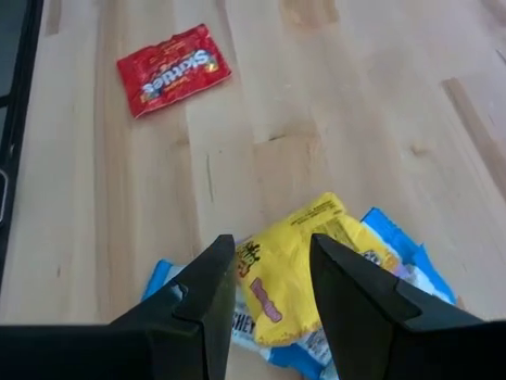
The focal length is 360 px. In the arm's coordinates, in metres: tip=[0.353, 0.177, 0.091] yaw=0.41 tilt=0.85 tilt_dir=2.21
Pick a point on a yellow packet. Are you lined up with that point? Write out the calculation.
Yellow packet: pixel (290, 264)
Spot straight below the gripper: (306, 293)
Gap right in the image ≈ -0.007 m
Gap up in the image ≈ 0.015 m
Image right, in the arm's axes = (cos(yaw), sin(yaw)) = (cos(0.41), sin(0.41)) = (0.917, 0.399)
Image up, in the arm's axes = (-sin(yaw), cos(yaw)) = (-0.399, 0.917)
Move = gap right × image right + gap up × image up = -0.007 × (0.917, 0.399) + 0.015 × (-0.399, 0.917) = (-0.012, 0.011) m
Goal = tip + move = (0.353, 0.177) + (-0.012, 0.011) = (0.341, 0.188) m
Distance to move = √((-0.012)² + 0.011²) = 0.016 m
Lined up (within 0.02 m)? 0.016 < 0.02, so yes
